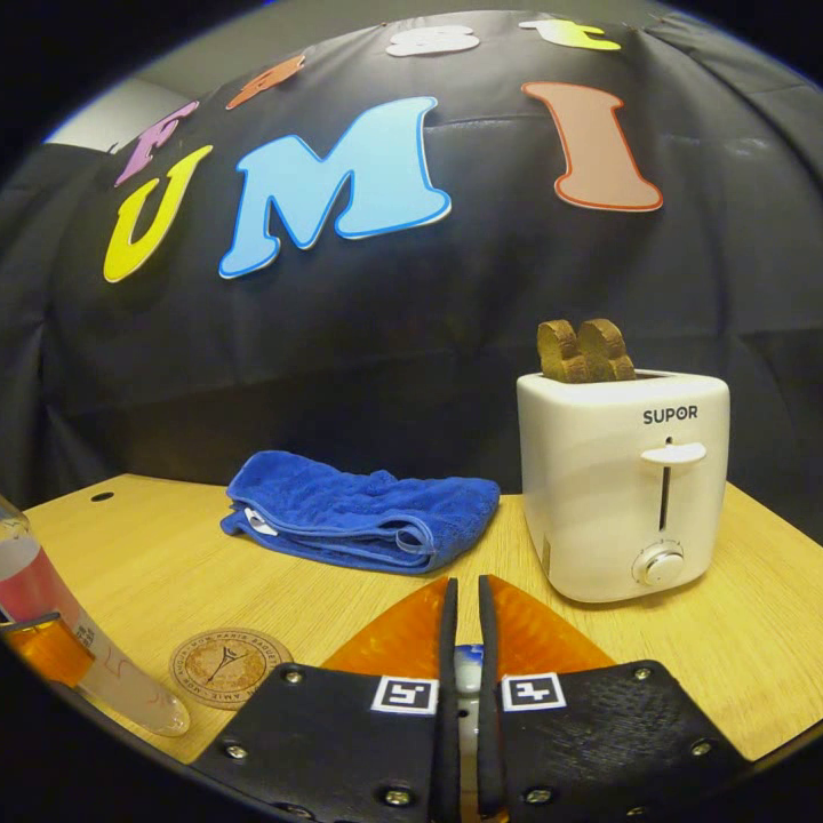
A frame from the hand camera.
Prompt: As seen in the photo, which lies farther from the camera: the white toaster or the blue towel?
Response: the blue towel

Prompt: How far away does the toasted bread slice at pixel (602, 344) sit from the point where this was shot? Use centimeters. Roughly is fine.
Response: 26 cm

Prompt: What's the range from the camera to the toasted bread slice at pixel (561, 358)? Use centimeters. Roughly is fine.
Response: 26 cm

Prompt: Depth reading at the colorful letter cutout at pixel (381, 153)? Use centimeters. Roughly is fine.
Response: 36 cm

